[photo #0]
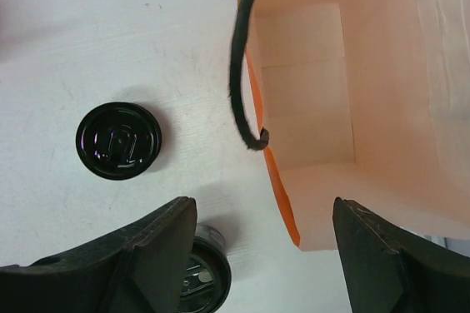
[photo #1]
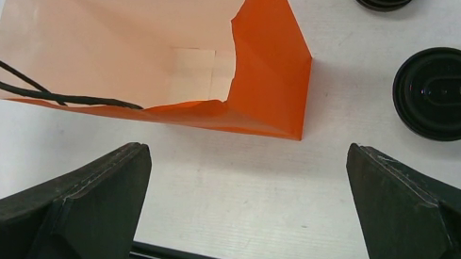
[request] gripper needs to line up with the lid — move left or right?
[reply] right
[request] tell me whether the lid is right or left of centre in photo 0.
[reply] left
